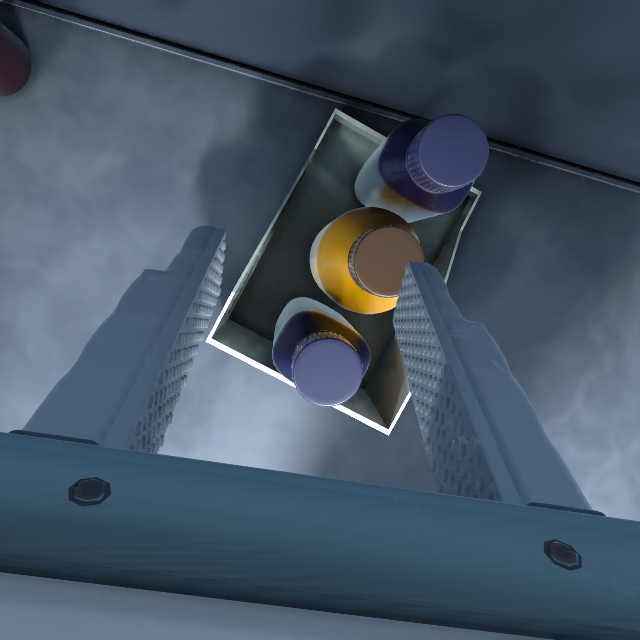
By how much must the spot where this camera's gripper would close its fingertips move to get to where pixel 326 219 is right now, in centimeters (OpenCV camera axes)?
(0.7, -5.4, 20.0)

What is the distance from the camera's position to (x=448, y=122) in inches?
10.10

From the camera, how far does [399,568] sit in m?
0.068

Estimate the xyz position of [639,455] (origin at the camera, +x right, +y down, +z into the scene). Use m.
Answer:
(0.238, 0.101, 0.442)

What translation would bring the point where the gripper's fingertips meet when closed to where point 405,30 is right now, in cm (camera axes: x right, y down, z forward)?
(4.3, -12.2, 7.4)

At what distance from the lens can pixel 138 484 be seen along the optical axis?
0.072 metres

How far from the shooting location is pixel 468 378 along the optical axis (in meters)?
0.135

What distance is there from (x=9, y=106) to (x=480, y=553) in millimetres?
423

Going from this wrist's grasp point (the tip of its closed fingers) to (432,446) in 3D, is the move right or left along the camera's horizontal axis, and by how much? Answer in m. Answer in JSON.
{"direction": "right", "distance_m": 0.029}

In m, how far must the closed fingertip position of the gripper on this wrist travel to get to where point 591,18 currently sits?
0.147

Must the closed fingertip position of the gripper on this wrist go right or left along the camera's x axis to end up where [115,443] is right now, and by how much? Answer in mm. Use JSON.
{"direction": "left", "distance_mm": 30}

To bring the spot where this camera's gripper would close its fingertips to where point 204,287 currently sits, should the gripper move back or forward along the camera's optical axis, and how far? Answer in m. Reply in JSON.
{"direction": "back", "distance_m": 0.044}

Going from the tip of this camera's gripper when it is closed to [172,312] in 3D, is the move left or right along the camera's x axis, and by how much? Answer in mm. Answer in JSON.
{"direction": "left", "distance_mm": 32}

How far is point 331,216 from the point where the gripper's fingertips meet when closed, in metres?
0.208

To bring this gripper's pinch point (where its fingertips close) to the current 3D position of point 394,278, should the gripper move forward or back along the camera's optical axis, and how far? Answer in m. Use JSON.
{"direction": "forward", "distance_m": 0.055}

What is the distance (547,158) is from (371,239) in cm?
23.6

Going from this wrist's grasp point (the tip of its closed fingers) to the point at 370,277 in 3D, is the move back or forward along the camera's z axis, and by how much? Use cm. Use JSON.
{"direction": "forward", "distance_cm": 5.4}

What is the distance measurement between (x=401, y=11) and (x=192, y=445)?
0.304 metres

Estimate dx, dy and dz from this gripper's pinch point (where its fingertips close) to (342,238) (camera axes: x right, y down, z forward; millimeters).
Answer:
(14, -26, 93)

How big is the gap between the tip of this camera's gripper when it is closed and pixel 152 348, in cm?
9.3
